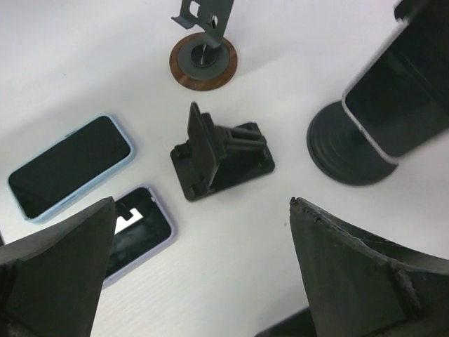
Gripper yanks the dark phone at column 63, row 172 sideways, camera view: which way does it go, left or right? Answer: right
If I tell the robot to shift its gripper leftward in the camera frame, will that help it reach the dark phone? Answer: yes
